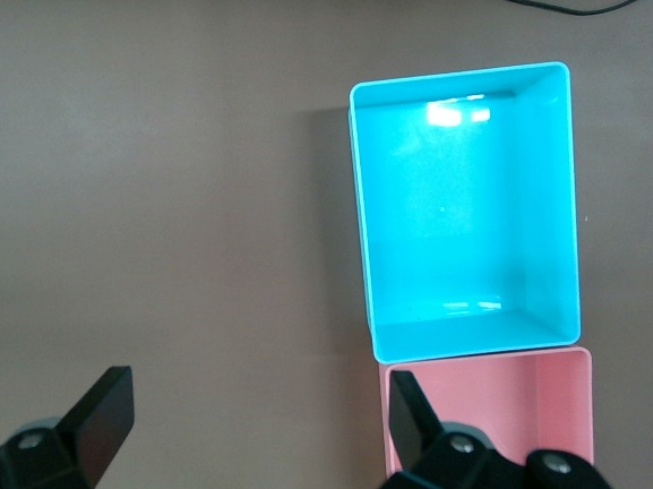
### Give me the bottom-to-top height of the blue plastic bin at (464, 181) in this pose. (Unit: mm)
92mm.

